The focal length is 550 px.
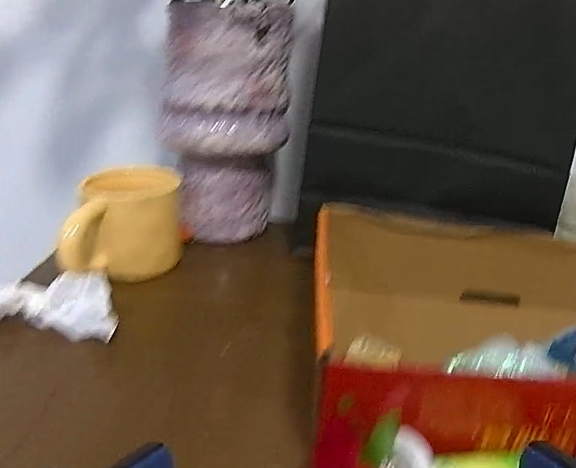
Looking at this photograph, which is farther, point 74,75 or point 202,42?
point 74,75

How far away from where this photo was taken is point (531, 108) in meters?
0.46

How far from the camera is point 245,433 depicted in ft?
0.97

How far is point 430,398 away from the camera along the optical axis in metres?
0.25

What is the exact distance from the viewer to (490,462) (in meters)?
0.25

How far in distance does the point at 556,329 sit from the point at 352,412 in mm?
277

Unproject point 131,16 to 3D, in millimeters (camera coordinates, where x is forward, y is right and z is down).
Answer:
(600, -190, -263)

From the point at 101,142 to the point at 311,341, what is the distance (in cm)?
41.4

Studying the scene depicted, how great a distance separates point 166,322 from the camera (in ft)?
1.32

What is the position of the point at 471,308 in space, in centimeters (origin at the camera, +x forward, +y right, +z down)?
(45.8, 16.1, 6.4)

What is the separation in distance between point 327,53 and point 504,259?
24.5 cm

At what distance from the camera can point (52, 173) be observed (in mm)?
679

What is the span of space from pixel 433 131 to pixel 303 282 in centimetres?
18.4

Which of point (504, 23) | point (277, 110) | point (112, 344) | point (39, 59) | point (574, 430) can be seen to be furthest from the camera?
point (39, 59)

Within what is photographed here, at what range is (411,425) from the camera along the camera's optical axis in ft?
0.83

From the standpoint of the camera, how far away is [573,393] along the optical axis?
24.3cm

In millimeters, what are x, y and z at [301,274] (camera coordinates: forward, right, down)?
(501, 12, 37)

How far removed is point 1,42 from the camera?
628 mm

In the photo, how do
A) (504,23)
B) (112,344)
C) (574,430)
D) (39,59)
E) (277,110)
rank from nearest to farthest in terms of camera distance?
(574,430) < (112,344) < (504,23) < (277,110) < (39,59)

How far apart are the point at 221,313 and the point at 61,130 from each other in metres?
0.39

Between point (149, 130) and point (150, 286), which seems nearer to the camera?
point (150, 286)

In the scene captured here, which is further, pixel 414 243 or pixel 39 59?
pixel 39 59

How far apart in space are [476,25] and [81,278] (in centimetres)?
40.4
